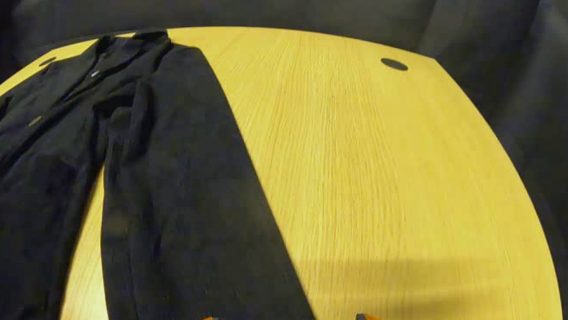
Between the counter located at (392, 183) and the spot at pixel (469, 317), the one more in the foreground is the spot at pixel (469, 317).
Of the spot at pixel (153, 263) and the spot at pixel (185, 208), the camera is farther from the spot at pixel (185, 208).
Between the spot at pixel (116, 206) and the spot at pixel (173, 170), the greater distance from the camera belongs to the spot at pixel (173, 170).
